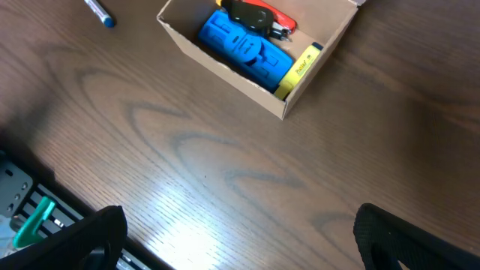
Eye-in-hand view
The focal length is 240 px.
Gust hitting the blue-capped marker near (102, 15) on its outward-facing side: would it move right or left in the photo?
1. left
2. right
2. right
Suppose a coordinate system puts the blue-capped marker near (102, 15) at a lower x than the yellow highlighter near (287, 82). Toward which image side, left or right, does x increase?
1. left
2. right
2. right
